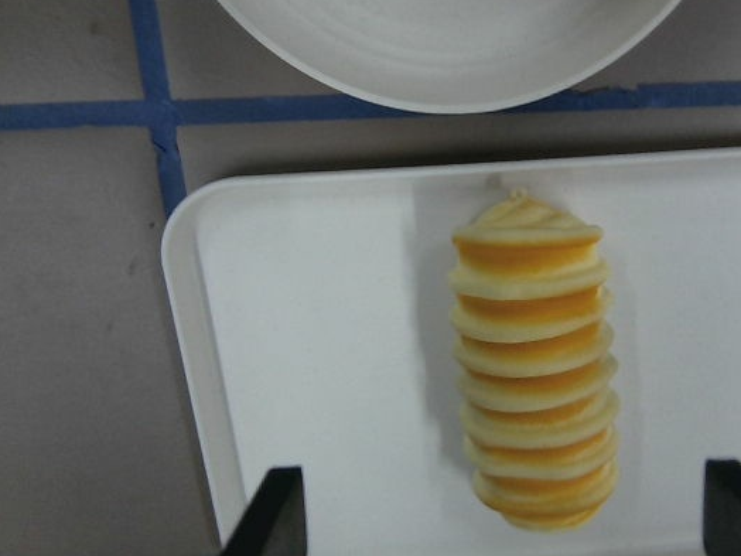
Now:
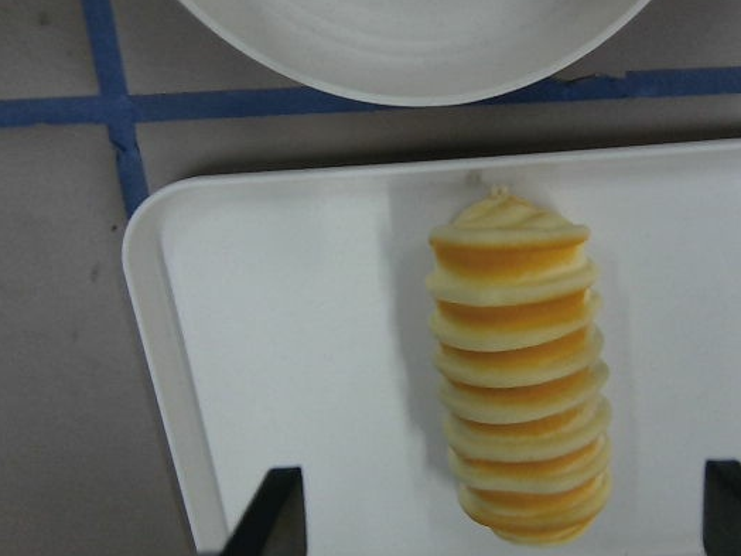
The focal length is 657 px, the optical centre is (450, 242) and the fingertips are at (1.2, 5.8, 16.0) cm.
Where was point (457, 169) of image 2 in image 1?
[479, 172]
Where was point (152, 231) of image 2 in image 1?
[188, 229]
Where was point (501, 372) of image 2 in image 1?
[518, 363]
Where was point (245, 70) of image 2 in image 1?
[284, 77]
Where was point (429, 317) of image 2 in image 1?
[450, 311]
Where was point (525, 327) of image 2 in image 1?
[541, 320]
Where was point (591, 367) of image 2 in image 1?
[602, 359]
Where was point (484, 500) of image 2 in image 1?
[497, 486]
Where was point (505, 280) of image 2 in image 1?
[524, 276]
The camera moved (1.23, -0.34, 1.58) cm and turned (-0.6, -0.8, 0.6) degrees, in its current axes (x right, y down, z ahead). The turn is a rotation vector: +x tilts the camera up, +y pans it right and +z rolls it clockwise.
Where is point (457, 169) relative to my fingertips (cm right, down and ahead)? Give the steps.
Match in image 1: (479, 172)
Lens distortion: small
With the camera's turn undone = (479, 172) rotated by (0.6, 0.8, -0.6) degrees = (487, 165)
Shift in x = 487 - 457 = 30 px
Pixels from centre = 487 - 450 = 37 px
Depth = (focal length * move right - pixels from centre * move ahead) / shift = (657 * 1.23 - 37 * 1.58) / 30 = (808.11 - 58.46) / 30 = 749.65 / 30 = 25.0 cm
Right of the camera = (x - centre x) * depth / focal length = (457 - 450) * 25.0 / 657 = 0.3 cm
Down from the camera = (y - centre y) * depth / focal length = (169 - 242) * 25.0 / 657 = -2.8 cm
Offset = (right, down, depth) - fingertips = (0.3, -2.8, 25.0) - (1.2, 5.8, 16.0) = (-0.9, -8.6, 9.0) cm
Is that point where the fingertips would close? no
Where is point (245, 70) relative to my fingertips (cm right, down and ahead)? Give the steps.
Match in image 1: (284, 77)
Lens distortion: small
With the camera's turn undone = (284, 77) rotated by (0.6, 0.8, -0.6) degrees = (292, 72)
Shift in x = 292 - 245 = 47 px
Pixels from centre = 292 - 450 = -158 px
Depth = (focal length * move right - pixels from centre * move ahead) / shift = (657 * 1.23 - (-158) * 1.58) / 47 = (808.11 - (-249.64)) / 47 = 1057.75 / 47 = 22.5 cm
Right of the camera = (x - centre x) * depth / focal length = (245 - 450) * 22.5 / 657 = -7.0 cm
Down from the camera = (y - centre y) * depth / focal length = (70 - 242) * 22.5 / 657 = -5.9 cm
Offset = (right, down, depth) - fingertips = (-7.0, -5.9, 22.5) - (1.2, 5.8, 16.0) = (-8.2, -11.7, 6.5) cm
Is that point where the fingertips would close? no
